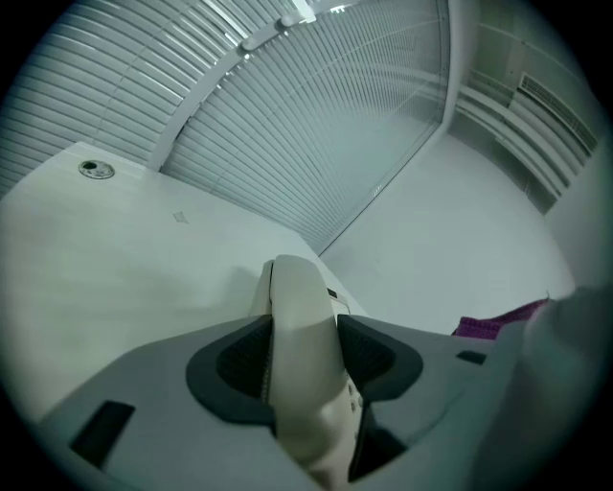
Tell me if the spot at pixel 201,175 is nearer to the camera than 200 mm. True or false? False.
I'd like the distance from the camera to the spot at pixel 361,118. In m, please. 0.462 m.
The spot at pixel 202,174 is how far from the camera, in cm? 31.4 cm.
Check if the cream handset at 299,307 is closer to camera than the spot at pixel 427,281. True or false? True.
